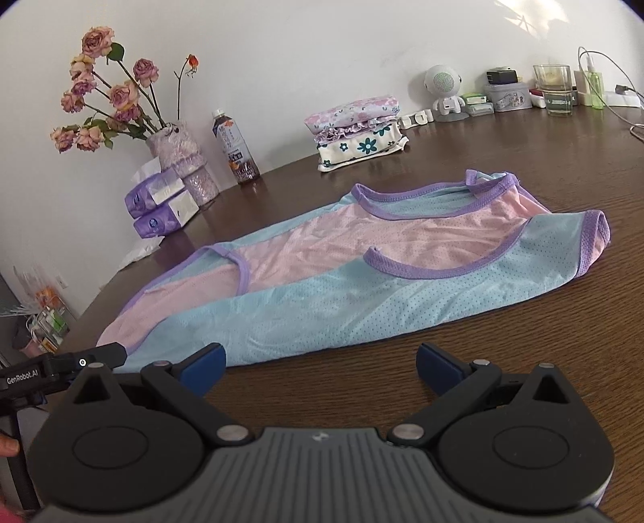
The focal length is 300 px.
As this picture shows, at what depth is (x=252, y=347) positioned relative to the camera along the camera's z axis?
0.21 metres

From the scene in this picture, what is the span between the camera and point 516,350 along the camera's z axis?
0.13 metres

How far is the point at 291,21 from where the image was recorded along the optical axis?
52.9cm

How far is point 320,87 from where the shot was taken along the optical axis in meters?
0.63

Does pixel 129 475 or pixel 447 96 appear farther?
pixel 447 96

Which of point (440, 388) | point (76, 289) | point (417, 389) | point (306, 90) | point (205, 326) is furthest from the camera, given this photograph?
point (76, 289)

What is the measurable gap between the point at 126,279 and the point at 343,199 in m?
0.47

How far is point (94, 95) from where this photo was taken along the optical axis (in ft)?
2.00

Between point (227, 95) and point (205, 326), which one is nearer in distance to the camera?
point (205, 326)

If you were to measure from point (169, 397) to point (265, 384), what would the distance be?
5.05 inches

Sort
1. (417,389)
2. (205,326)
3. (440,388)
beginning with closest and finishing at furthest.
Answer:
(440,388) → (417,389) → (205,326)

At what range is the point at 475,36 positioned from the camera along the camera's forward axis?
0.48 meters

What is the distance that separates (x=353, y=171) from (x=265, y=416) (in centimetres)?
41.8

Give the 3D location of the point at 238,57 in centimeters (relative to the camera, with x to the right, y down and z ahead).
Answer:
(-20.6, -53.6, 59.0)

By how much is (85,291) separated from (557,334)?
181.6cm

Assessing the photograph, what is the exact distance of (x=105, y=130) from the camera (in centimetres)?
55.3

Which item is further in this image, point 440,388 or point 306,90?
point 306,90

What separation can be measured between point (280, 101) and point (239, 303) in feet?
1.97

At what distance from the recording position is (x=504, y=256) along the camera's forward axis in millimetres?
178

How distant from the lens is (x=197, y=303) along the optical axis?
30.6 cm

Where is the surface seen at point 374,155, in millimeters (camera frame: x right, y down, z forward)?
(94, -206, 501)

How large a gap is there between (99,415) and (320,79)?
0.75m

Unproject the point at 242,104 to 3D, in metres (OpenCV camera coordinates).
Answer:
(-0.203, -0.428, 0.666)
